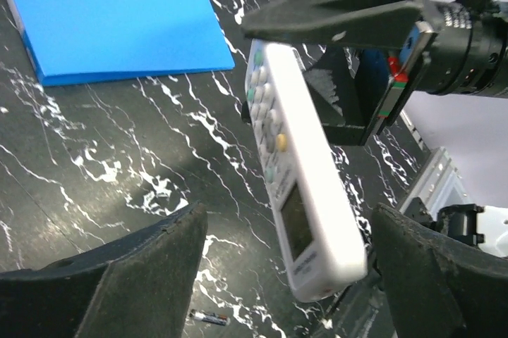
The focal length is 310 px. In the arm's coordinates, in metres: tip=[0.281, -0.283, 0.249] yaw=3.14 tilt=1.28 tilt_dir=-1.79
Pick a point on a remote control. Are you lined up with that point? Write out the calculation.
Remote control: pixel (299, 183)
Where the gripper would land if it went straight down: (163, 244)
Gap right in the image ≈ -0.020 m, ignoring height (the point only appears right of the landing spot because of the viewpoint)
Gap up in the image ≈ 0.001 m
Image right, in the arm's axes = (cos(yaw), sin(yaw)) = (cos(3.14), sin(3.14)) = (-1.000, 0.002)
Image up, in the arm's axes = (-sin(yaw), cos(yaw)) = (-0.002, -1.000)
Move = gap right × image right + gap up × image up = -0.020 × (-1.000, 0.002) + 0.001 × (-0.002, -1.000) = (0.020, -0.001) m
New position = tip + move = (0.281, -0.283) + (0.020, -0.001) = (0.301, -0.284) m
Length of the move = √(0.020² + (-0.001)²) = 0.02002 m
Lined up (within 0.02 m)? 0.02002 ≥ 0.02, so no
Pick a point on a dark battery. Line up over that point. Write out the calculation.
Dark battery: pixel (208, 317)
Where the gripper would land if it went straight down: (163, 244)
Gap right in the image ≈ 0.056 m
Gap up in the image ≈ -0.076 m
Image right, in the arm's axes = (cos(yaw), sin(yaw)) = (cos(3.14), sin(3.14)) = (-1.000, 0.002)
Image up, in the arm's axes = (-sin(yaw), cos(yaw)) = (-0.002, -1.000)
Move = gap right × image right + gap up × image up = 0.056 × (-1.000, 0.002) + (-0.076) × (-0.002, -1.000) = (-0.056, 0.076) m
New position = tip + move = (0.281, -0.283) + (-0.056, 0.076) = (0.225, -0.207) m
Length of the move = √((-0.056)² + 0.076²) = 0.094 m
Lined up to begin with (within 0.02 m)? 0.094 ≥ 0.02, so no
